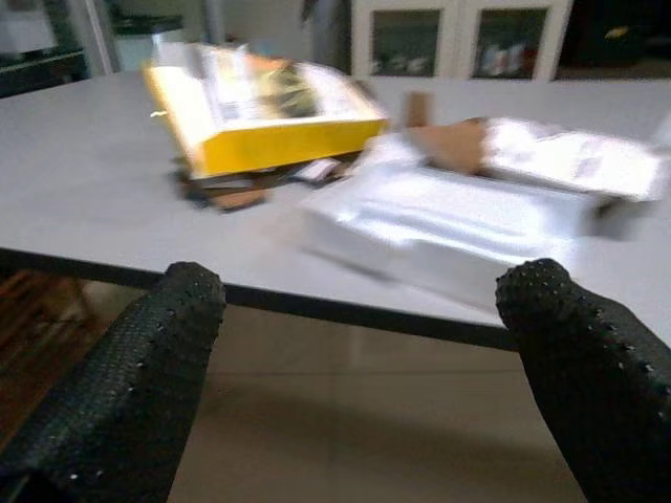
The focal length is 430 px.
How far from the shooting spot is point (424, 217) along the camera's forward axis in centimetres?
22.8

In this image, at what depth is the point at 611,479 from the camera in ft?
0.215

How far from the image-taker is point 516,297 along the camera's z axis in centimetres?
9.4

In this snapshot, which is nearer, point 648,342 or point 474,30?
point 648,342

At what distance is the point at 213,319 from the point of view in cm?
9.1

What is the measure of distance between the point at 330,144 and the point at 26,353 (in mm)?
1068

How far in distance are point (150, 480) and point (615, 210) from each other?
31.8 cm

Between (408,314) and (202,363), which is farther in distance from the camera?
(408,314)

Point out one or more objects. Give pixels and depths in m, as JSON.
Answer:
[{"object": "trash", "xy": [441, 210], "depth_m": 0.235}]

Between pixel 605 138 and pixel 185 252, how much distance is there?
0.974ft

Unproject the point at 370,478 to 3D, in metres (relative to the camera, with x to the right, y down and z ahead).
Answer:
(0.068, 0.447, 0.808)

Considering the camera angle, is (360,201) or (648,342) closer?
(648,342)

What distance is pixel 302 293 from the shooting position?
226 mm

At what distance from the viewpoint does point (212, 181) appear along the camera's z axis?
12.67 inches

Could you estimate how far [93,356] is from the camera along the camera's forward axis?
0.205 feet

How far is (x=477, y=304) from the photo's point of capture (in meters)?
0.213

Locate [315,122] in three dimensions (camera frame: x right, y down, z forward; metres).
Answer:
(-0.016, -0.097, 0.335)

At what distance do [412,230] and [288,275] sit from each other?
0.240ft
